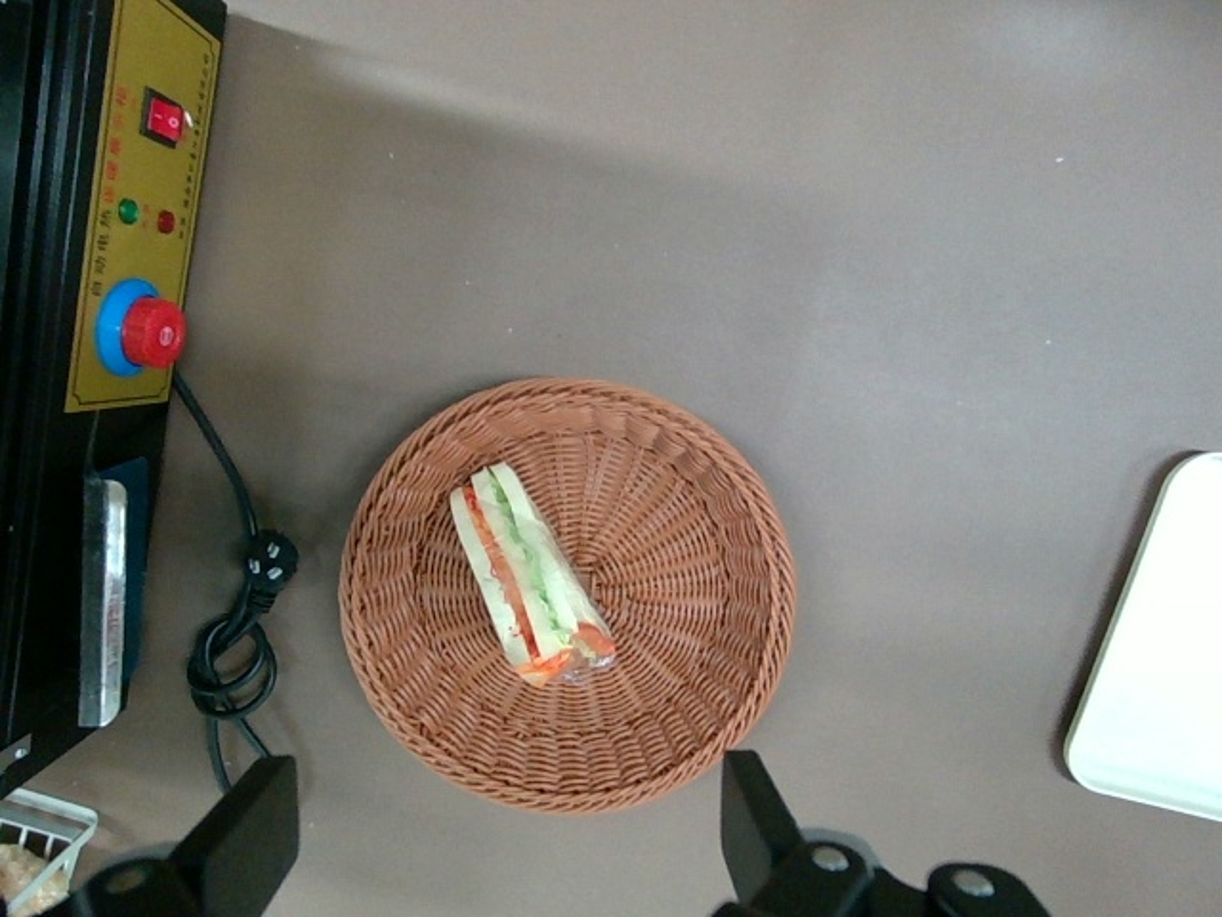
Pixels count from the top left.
relative to the sandwich, is the black control box at pixel (x=48, y=287) left or right in the picture? Answer: left
Can you confirm whether the basket at pixel (x=707, y=478) is wider than 21cm? Reply YES or NO. Answer: YES
To be placed on the tray at pixel (x=1156, y=650), does the black control box at pixel (x=48, y=287) have to go down or up in the frame? Answer: down
hey, quick one: which side does the tray at pixel (x=1156, y=650) need to scoot toward to be centred horizontally in the picture? Answer: left
Imagine someone sliding the tray at pixel (x=1156, y=650) over to the basket at pixel (x=707, y=478). Right or left, in the image? Answer: left
Image-space vertical direction of the black control box at pixel (x=48, y=287) relative to the sandwich: up or down? Answer: up
